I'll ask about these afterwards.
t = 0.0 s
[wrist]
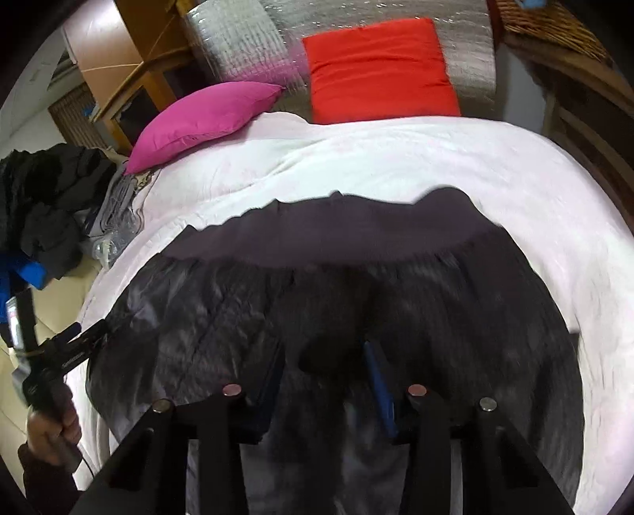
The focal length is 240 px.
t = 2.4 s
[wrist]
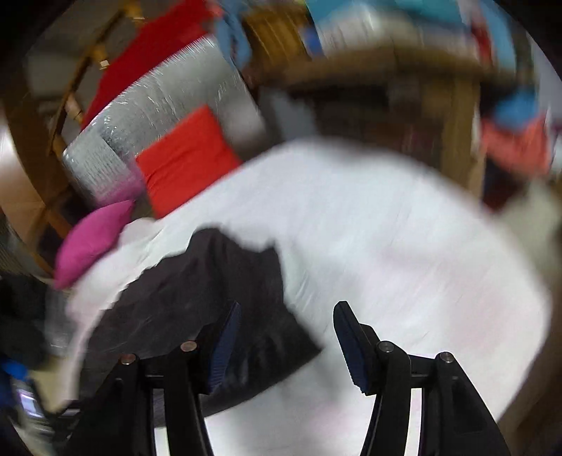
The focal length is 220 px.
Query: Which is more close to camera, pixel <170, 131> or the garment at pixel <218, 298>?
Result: garment at pixel <218, 298>
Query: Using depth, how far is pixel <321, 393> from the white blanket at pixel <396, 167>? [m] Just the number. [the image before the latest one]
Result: 0.315
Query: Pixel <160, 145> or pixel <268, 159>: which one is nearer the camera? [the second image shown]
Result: pixel <268, 159>
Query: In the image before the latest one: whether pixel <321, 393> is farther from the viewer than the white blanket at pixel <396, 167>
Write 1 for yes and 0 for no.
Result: 0
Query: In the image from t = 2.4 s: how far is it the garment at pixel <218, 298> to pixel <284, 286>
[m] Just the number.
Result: 0.090
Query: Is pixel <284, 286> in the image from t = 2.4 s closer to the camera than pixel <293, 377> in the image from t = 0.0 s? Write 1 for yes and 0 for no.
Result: 0
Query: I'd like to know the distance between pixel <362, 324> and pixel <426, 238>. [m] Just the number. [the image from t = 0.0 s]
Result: 0.094
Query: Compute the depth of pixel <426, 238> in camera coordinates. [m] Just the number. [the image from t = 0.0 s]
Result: 0.185
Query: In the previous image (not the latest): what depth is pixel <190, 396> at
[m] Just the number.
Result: 0.138
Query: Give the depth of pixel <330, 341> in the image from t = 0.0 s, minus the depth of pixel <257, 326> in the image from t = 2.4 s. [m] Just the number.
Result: -0.042
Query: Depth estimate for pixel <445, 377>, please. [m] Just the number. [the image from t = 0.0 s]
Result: 0.113
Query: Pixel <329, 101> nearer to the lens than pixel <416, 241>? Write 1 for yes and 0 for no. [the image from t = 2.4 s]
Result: 0
